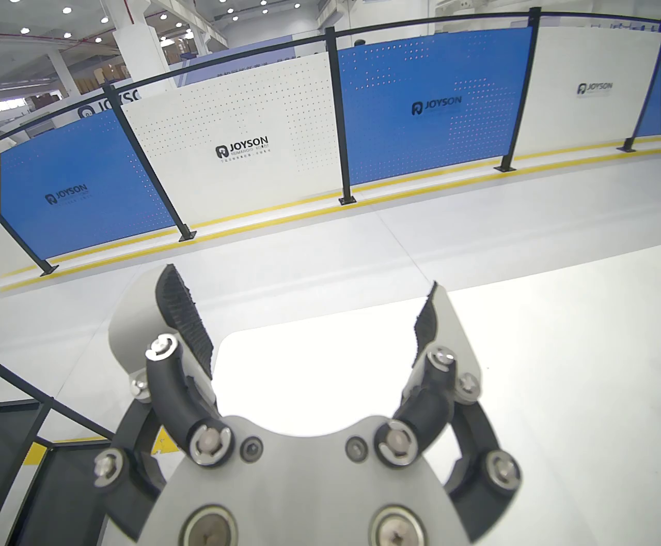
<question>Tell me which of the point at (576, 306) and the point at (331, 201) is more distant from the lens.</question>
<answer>In terms of distance to the camera, between the point at (576, 306) and the point at (331, 201) the larger belongs to the point at (331, 201).</answer>
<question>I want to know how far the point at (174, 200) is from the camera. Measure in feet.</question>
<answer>From the lens, the point at (174, 200) is about 6.6 ft away.</answer>
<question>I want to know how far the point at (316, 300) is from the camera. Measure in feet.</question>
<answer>From the viewpoint of this photo, the point at (316, 300) is 4.5 ft away.</answer>
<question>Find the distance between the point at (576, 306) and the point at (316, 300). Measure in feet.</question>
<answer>Measured point to point, the point at (576, 306) and the point at (316, 300) are 3.6 ft apart.</answer>
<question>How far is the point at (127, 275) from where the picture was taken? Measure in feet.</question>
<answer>The camera sees the point at (127, 275) at a depth of 6.1 ft.</answer>
